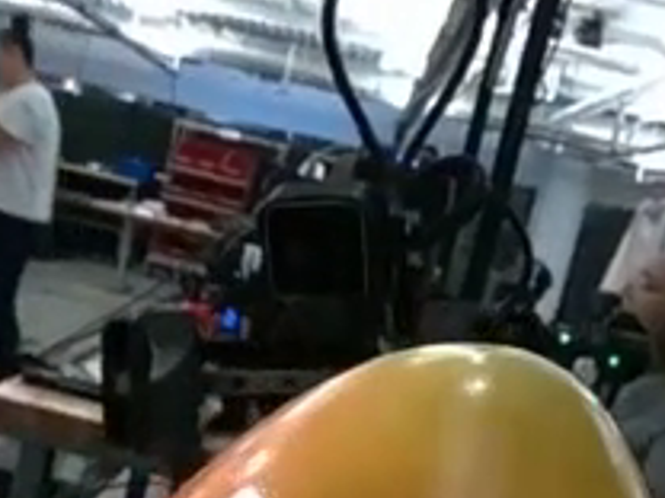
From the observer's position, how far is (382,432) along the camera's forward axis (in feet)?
0.269

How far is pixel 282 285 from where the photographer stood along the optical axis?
1.454 ft

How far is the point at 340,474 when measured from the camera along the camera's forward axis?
7.9cm

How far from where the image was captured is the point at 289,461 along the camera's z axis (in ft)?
0.269

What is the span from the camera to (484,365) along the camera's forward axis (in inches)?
3.56

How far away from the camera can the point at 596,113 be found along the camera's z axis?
5413 millimetres

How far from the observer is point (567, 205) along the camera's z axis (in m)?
5.512

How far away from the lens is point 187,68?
5705mm
